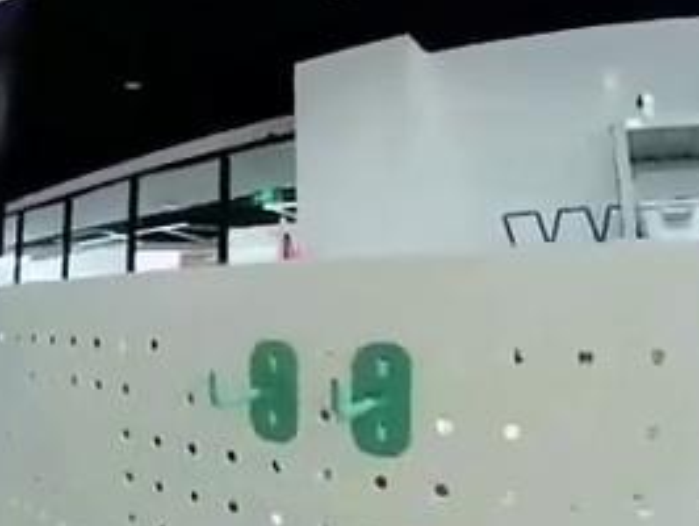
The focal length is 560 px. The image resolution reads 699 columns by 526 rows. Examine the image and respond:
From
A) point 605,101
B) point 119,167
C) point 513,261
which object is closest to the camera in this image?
point 513,261

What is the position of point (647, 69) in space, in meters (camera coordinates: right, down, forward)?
(1.489, -0.951, 2.341)

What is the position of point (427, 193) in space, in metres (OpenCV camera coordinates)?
(0.389, -0.345, 2.740)

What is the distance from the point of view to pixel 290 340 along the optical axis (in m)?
0.23

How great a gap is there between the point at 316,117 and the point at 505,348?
2977mm

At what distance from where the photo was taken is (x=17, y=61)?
1.824 feet

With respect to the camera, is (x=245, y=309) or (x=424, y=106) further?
(x=424, y=106)

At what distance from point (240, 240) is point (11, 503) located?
3.78 metres

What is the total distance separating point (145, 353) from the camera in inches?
10.86

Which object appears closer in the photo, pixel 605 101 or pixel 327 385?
pixel 327 385

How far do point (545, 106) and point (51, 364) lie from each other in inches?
105.94

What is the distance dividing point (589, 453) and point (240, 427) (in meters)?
0.15

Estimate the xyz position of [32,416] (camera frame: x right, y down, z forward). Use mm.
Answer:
(-218, 106, 331)

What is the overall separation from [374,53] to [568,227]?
4.545ft

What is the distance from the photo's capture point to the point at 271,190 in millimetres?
3940

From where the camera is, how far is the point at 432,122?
2.83 m

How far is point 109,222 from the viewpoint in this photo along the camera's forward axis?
4659 millimetres

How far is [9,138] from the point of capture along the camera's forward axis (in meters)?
0.54

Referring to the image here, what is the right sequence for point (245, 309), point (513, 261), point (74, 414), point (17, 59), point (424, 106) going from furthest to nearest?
1. point (424, 106)
2. point (17, 59)
3. point (74, 414)
4. point (245, 309)
5. point (513, 261)

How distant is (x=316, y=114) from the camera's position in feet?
9.97

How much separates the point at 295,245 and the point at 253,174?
4.067 ft

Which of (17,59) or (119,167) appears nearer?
(17,59)

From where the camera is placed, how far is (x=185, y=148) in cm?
421.3
